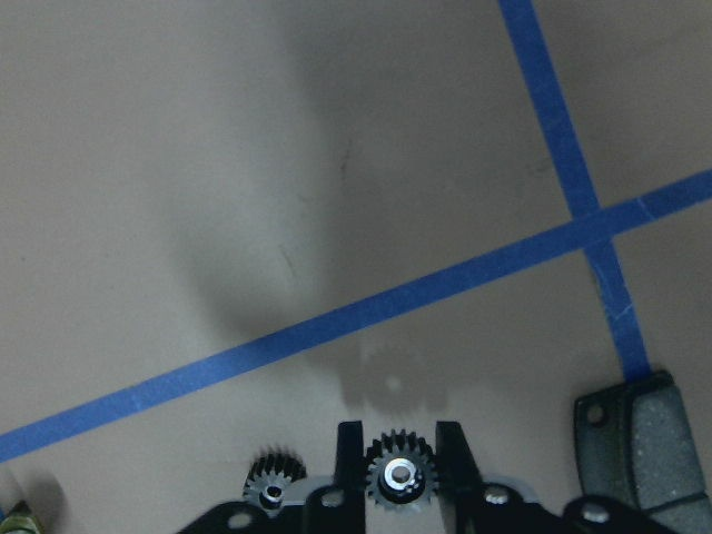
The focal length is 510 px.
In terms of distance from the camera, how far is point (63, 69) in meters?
0.16

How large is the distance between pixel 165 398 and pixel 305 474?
5.5 centimetres

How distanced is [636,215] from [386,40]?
0.10 metres

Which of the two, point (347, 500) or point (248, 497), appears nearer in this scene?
point (347, 500)

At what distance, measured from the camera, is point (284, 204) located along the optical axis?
0.546 ft

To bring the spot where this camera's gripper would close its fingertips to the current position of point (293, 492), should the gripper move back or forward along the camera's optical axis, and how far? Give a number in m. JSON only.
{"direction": "back", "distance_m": 0.037}

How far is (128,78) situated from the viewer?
16.0 centimetres

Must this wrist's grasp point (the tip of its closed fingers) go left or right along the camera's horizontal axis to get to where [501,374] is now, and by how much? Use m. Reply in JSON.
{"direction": "right", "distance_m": 0.036}

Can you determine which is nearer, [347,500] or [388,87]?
[347,500]

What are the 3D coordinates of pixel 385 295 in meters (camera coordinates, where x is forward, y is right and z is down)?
(0.172, 0.008, 0.010)

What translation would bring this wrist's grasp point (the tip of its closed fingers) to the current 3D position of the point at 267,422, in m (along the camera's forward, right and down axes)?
(0.019, -0.044, -0.004)

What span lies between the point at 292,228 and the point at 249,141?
3.0 cm

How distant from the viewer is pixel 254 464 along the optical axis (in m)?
0.18

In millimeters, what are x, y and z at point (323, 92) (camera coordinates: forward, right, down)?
(161, -12, -54)

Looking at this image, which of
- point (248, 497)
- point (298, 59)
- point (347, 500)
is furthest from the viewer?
point (248, 497)

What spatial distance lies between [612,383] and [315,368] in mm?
103

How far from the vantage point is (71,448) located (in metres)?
0.18

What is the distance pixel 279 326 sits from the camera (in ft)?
0.57

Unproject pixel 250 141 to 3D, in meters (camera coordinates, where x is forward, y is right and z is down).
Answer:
(0.163, -0.035, -0.039)

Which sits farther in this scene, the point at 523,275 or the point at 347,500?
the point at 523,275

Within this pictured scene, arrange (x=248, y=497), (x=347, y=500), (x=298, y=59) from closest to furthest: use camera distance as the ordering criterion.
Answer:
(x=347, y=500), (x=298, y=59), (x=248, y=497)

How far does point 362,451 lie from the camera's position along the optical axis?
13.8 cm

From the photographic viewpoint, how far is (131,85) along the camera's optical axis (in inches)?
6.31

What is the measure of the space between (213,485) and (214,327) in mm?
58

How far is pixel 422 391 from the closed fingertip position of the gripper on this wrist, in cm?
2.5

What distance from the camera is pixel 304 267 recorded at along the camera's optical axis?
17.0 centimetres

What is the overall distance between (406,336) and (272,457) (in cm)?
6.4
